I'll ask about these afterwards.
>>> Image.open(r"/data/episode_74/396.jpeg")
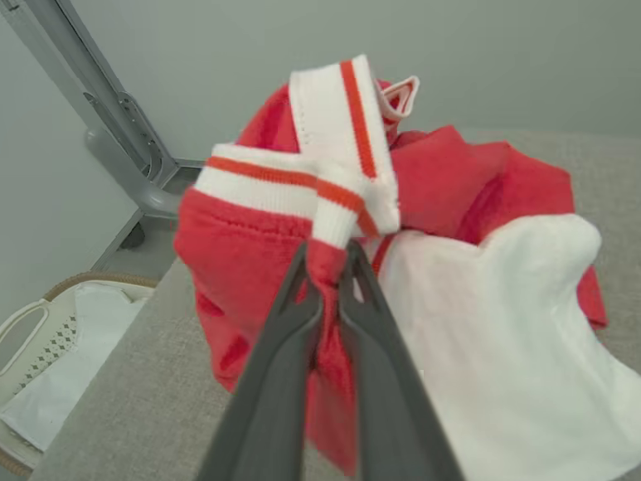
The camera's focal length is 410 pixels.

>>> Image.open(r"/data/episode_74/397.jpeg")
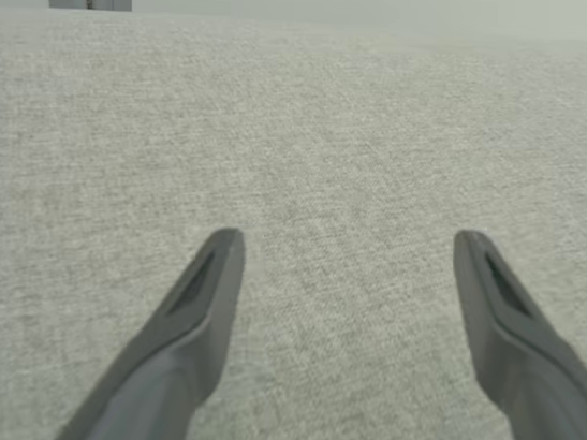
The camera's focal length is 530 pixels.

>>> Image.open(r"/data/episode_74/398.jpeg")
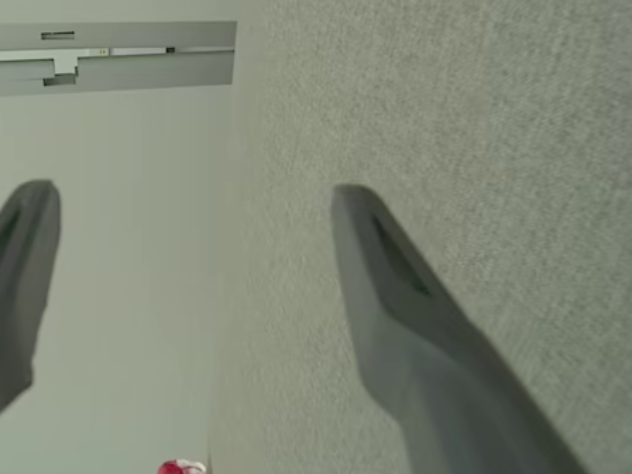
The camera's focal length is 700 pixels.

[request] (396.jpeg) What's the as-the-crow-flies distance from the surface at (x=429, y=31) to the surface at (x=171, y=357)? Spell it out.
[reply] forty-six centimetres
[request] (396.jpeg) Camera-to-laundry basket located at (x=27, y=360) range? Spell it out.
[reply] fifty-four centimetres
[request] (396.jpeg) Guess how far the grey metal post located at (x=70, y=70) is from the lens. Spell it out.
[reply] sixty centimetres
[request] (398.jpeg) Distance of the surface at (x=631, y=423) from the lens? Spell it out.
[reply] sixteen centimetres
